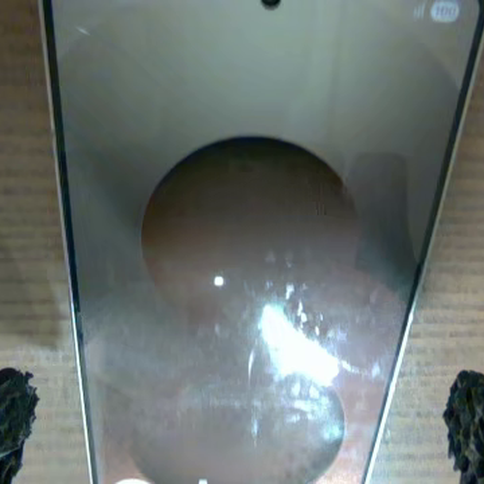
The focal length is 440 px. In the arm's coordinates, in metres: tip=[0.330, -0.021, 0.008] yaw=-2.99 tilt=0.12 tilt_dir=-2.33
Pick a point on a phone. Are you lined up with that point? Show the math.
Phone: at (257, 114)
Spot straight below the gripper: (234, 348)
Gap right in the image ≈ 0.005 m
Gap up in the image ≈ 0.057 m
Image right, in the arm's axes = (cos(yaw), sin(yaw)) = (cos(-2.99), sin(-2.99)) = (-0.989, -0.151)
Image up, in the arm's axes = (-sin(yaw), cos(yaw)) = (0.151, -0.989)
Move = gap right * image right + gap up * image up = 0.005 * (-0.989, -0.151) + 0.057 * (0.151, -0.989) = (0.004, -0.057) m
Target = tip + move = (0.330, -0.021) + (0.004, -0.057) = (0.334, -0.078) m
Length of the move = sqrt(0.004^2 + (-0.057)^2) = 0.057 m
Lined up (within 0.02 m)? 0.057 >= 0.02, so no
